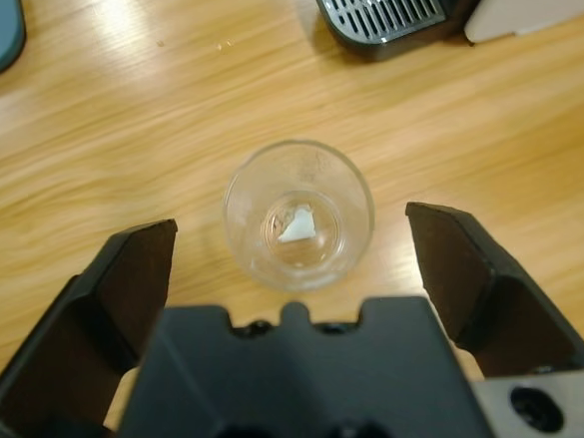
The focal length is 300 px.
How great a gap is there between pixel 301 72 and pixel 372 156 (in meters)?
0.086

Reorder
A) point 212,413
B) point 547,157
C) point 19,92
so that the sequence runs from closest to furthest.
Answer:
1. point 212,413
2. point 547,157
3. point 19,92

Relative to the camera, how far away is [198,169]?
0.231 m

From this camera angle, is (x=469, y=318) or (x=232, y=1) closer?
(x=469, y=318)

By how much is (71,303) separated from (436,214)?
0.107 metres

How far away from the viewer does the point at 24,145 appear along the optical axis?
241 millimetres

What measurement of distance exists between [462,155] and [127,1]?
0.296 m

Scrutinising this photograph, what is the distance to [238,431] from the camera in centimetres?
3.8

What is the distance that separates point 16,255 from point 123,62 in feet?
0.578

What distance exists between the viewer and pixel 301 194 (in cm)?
22.1

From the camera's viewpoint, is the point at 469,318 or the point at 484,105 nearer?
the point at 469,318

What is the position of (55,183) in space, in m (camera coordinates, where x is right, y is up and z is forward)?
(-0.187, 0.028, 0.235)

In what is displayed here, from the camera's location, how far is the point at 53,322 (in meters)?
0.063

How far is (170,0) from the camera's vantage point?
0.252 meters

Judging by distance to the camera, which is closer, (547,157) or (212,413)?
(212,413)

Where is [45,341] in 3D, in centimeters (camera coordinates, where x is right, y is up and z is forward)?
(-5.2, -2.6, 6.0)

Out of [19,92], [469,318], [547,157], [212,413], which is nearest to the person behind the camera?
[212,413]

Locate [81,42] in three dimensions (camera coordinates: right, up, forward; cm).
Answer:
(-17.4, 14.6, 25.1)

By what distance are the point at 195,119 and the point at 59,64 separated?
5.03 inches

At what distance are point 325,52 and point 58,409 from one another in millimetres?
259

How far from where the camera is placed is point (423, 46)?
23.6 cm

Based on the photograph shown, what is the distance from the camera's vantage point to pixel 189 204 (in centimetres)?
22.8

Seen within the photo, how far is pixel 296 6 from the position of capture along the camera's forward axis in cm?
24.6
